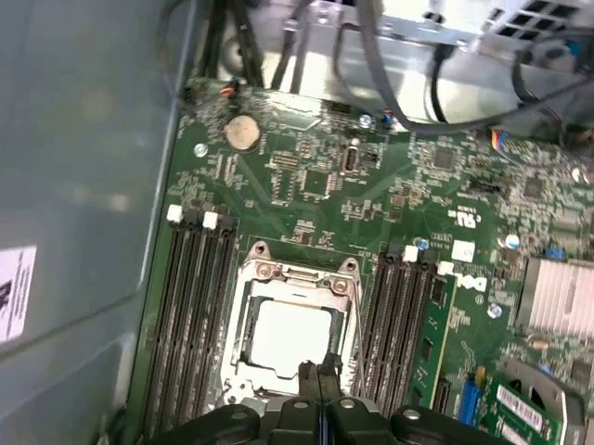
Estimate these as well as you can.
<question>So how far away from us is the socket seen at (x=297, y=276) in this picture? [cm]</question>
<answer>Roughly 22.0 cm</answer>
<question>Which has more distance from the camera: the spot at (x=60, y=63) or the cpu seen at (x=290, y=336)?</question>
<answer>The cpu seen at (x=290, y=336)</answer>
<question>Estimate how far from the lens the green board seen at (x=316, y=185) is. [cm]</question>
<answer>Roughly 22.6 cm</answer>
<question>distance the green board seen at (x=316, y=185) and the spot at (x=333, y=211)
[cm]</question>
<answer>Roughly 1.9 cm</answer>
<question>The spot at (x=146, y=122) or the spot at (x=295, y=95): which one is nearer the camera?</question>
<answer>The spot at (x=146, y=122)</answer>
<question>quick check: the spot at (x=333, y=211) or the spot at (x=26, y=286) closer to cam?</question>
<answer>The spot at (x=26, y=286)</answer>
